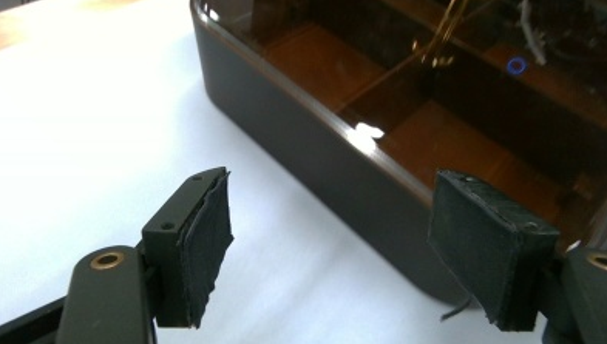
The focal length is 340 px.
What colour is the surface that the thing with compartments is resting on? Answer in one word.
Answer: White
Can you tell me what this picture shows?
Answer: A robot gripper's two dark fingers reach over a white surface toward a dark box with brown compartments inside and a shiny, see-through top.
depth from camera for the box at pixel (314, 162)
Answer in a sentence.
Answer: I'd estimate 7.4 inches.
